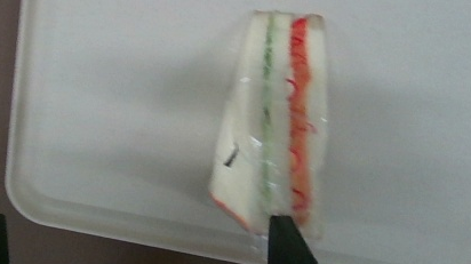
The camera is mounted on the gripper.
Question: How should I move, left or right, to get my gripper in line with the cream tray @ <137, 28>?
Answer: Left

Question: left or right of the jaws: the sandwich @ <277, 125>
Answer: Right

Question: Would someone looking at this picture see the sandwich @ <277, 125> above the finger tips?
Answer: Yes

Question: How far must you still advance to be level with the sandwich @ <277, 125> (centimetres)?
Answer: 7.4 cm

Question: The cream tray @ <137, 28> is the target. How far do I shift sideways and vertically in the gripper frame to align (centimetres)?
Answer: 1.3 cm left and 6.3 cm up

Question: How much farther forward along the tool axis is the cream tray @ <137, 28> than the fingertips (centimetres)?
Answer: 16.0 cm

